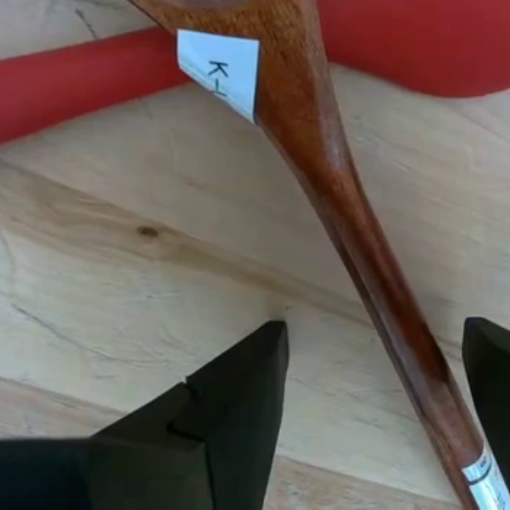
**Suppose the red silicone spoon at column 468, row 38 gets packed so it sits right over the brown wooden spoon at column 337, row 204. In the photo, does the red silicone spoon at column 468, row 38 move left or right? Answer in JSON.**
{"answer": "left"}

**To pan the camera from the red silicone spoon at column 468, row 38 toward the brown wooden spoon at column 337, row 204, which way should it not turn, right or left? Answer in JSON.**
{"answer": "right"}

